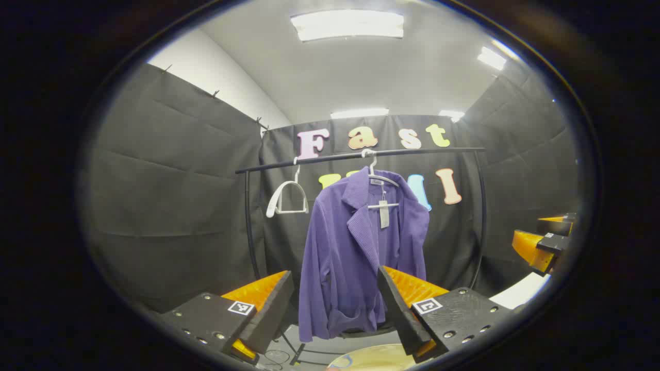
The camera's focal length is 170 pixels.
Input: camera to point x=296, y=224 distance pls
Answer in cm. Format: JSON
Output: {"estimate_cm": 99.7}
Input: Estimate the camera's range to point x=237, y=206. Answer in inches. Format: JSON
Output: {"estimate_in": 37.5}
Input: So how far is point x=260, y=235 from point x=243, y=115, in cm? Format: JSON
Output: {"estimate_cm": 114.2}
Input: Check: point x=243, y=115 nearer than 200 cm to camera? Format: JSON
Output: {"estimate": true}
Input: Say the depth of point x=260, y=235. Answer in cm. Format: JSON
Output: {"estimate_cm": 103.1}
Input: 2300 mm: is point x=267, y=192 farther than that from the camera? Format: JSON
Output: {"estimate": false}
